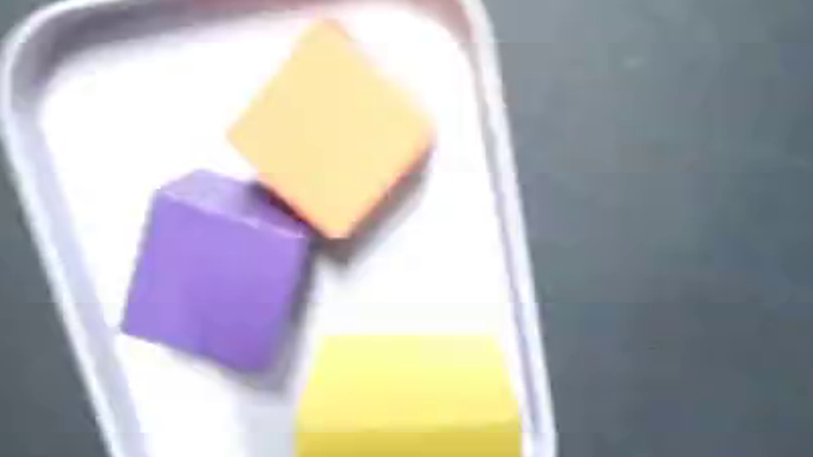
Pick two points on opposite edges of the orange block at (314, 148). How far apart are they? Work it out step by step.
True size ≈ 2.6 cm
Endpoints: (275, 192), (382, 75)
Apparent size = sqrt((382 - 275)^2 + (192 - 75)^2) = 159 px
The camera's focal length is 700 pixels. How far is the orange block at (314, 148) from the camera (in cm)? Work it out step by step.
Distance = focal length * true size / apparent size = 700 * 2.6 / 159 = 11.4 cm
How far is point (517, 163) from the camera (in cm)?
13.4
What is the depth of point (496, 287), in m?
0.142
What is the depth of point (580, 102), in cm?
13.0
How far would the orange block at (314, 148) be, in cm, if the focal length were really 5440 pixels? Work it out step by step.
Distance = focal length * true size / apparent size = 5440 * 2.6 / 159 = 89.0 cm
